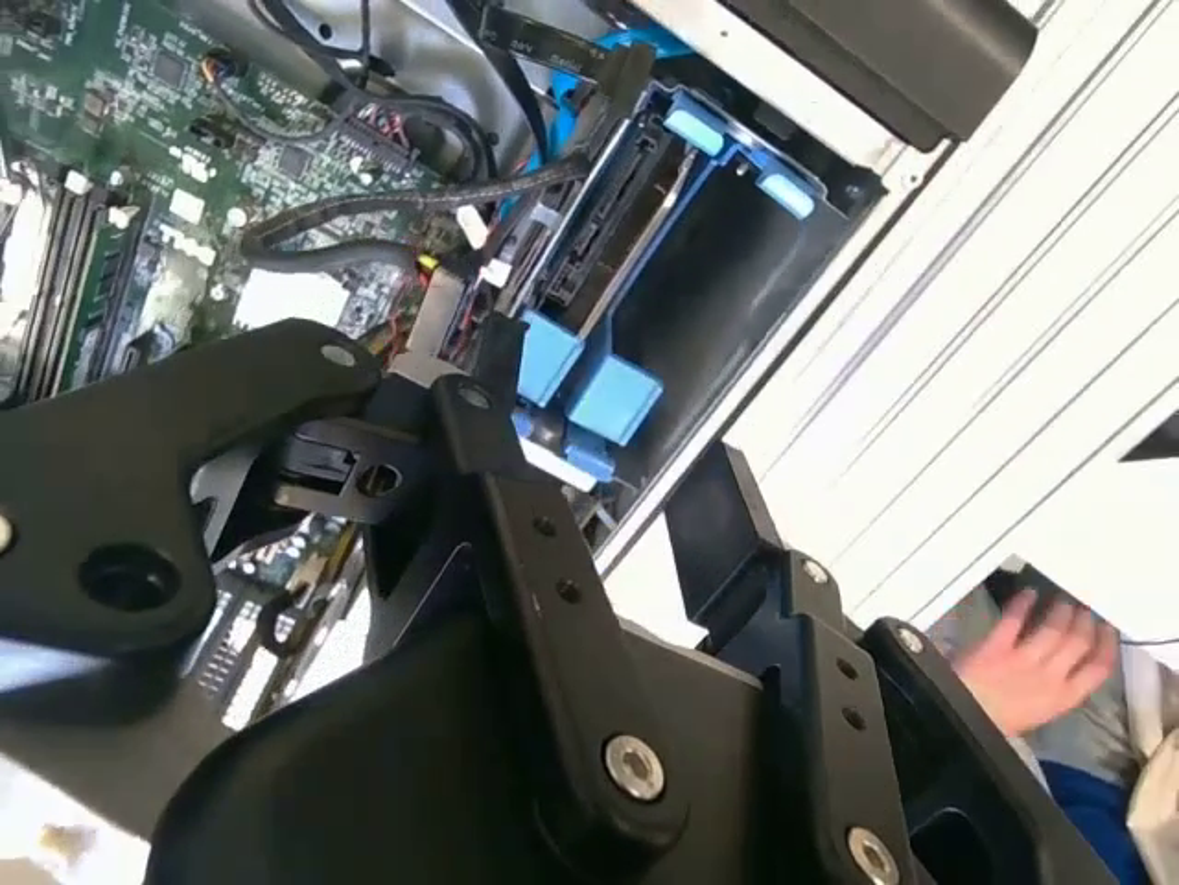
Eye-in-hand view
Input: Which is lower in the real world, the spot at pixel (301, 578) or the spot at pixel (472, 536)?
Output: The spot at pixel (301, 578).
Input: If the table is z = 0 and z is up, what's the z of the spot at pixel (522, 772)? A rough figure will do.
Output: About 13 in.
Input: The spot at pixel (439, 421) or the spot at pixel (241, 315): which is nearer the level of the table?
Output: The spot at pixel (241, 315).
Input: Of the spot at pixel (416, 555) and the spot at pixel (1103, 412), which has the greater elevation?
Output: The spot at pixel (416, 555).
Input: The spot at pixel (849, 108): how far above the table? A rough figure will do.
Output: About 6 in.
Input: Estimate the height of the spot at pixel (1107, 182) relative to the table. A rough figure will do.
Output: About 0 in.
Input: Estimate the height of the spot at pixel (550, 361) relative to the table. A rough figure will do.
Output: About 6 in.
